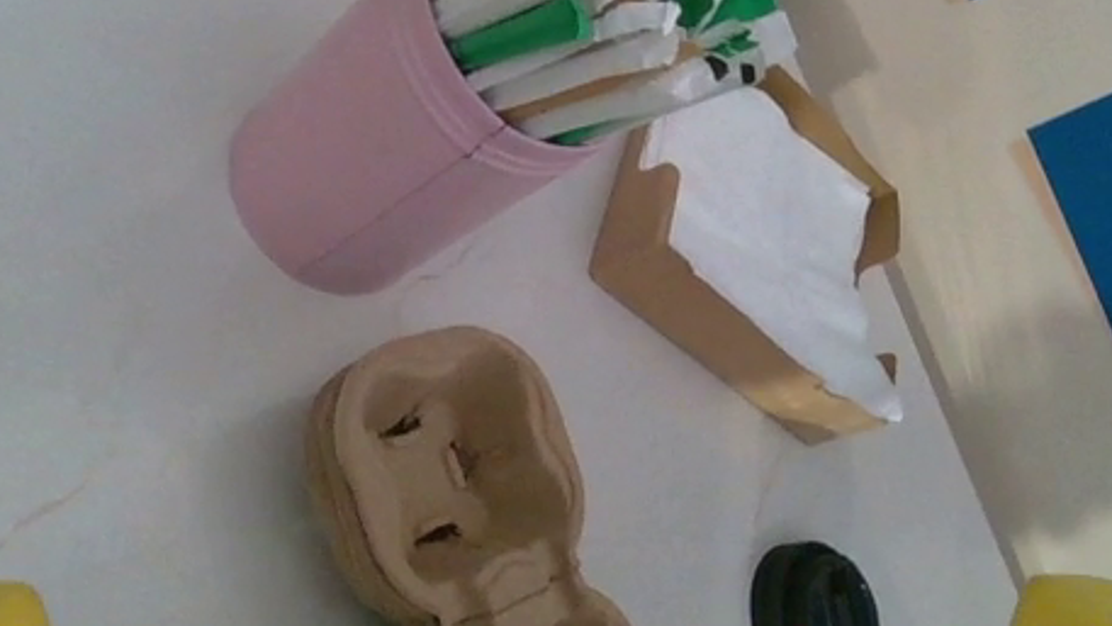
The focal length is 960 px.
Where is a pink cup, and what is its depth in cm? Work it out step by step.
Position in the image: (373, 161)
Opposite edges: (312, 52), (459, 234)
Size in the image = √((459 − 312)² + (234 − 52)²) = 234 px
True size ≈ 9.2 cm
Depth = focal length × true size / size in the image = 960 × 9.2 / 234 = 37.7 cm
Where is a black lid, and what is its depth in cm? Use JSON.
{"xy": [811, 600], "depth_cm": 53.1}
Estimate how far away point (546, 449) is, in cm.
39.8
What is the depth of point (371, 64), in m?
0.340
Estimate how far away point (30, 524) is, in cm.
33.0
